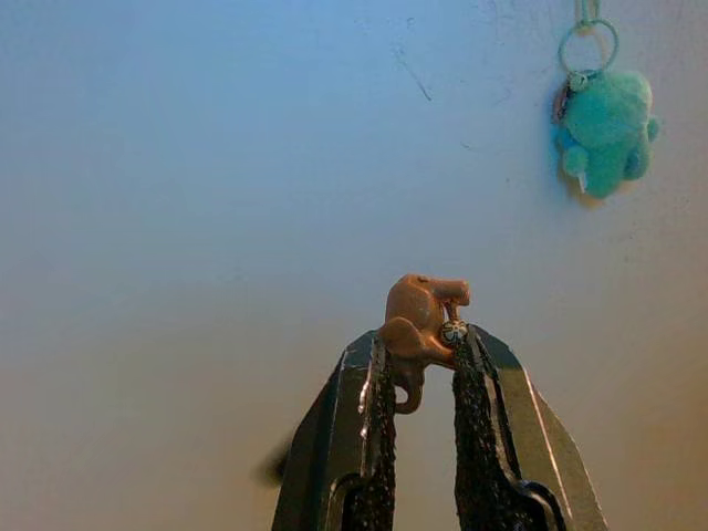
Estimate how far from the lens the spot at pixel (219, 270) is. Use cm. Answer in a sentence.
The estimated depth of the spot at pixel (219, 270) from the camera is 28.1 centimeters.
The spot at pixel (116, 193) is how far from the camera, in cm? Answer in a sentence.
The distance from the camera to the spot at pixel (116, 193) is 25.3 centimeters.
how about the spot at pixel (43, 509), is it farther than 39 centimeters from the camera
no
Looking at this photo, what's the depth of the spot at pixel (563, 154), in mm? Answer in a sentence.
The z-distance from the camera to the spot at pixel (563, 154) is 333 millimeters.
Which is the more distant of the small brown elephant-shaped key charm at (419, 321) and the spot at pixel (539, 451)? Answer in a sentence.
Between the small brown elephant-shaped key charm at (419, 321) and the spot at pixel (539, 451), the more distant from the lens is the small brown elephant-shaped key charm at (419, 321).
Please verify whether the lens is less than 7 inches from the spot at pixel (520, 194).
no
